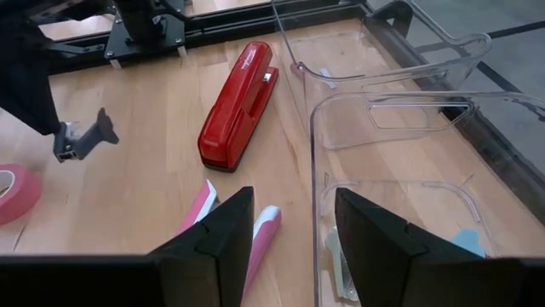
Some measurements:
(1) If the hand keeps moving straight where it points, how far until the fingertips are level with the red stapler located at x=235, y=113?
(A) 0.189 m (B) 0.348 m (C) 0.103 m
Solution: (A) 0.189 m
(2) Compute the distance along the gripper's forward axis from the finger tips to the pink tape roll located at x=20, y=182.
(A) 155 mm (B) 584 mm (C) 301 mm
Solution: (A) 155 mm
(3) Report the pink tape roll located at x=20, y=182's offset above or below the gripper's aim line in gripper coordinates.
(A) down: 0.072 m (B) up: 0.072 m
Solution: (A) down: 0.072 m
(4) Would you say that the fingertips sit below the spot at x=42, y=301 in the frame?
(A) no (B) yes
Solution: (A) no
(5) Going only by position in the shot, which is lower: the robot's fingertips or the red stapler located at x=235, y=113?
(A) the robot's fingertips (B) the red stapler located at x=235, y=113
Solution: (A) the robot's fingertips
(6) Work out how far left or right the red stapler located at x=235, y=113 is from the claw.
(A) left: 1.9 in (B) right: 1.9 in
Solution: (A) left: 1.9 in
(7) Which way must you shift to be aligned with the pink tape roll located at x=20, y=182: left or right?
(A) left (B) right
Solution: (A) left
